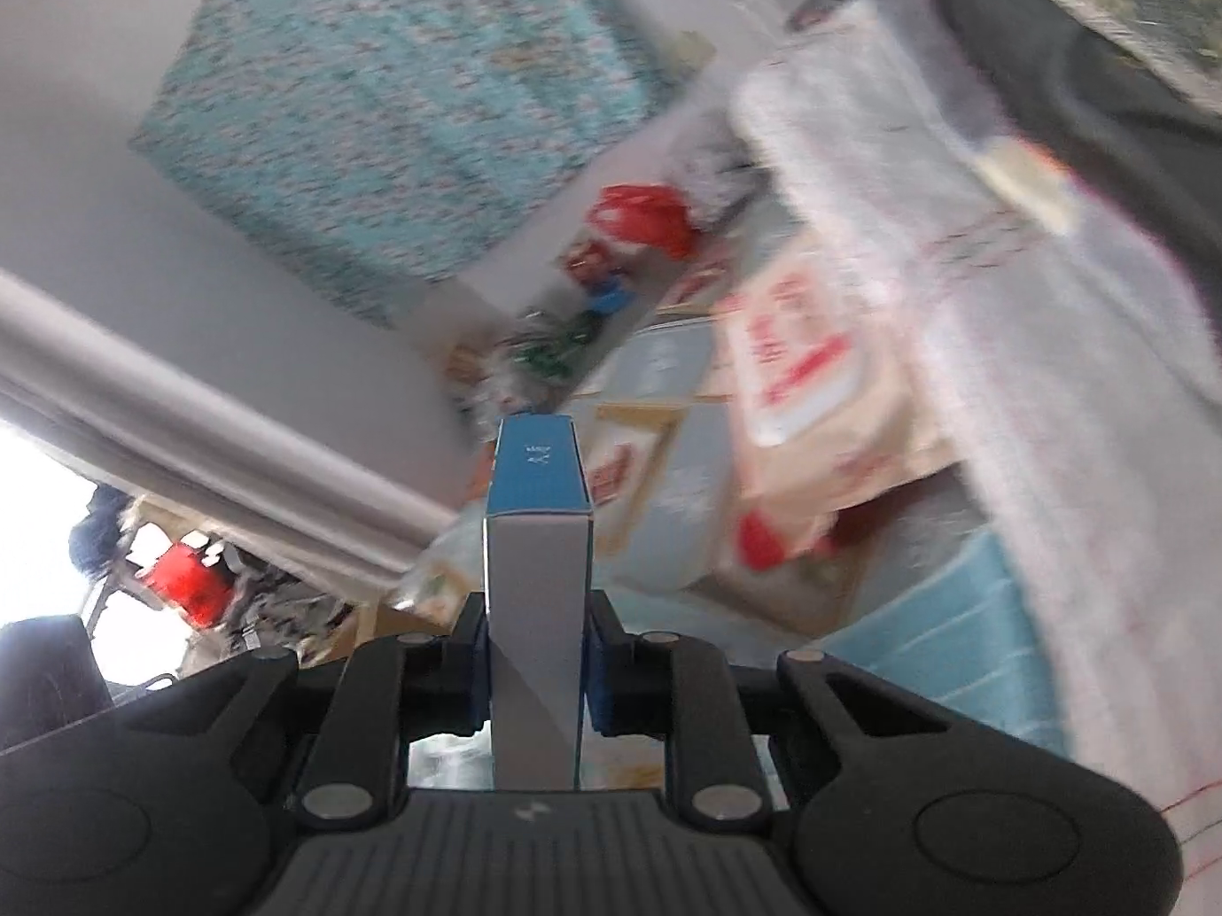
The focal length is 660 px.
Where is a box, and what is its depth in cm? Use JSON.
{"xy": [540, 509], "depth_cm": 10.5}
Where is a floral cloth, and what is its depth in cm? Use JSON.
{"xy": [377, 89], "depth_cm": 151.5}
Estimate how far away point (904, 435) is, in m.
0.24
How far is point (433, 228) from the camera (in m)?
1.82
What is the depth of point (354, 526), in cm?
190.8
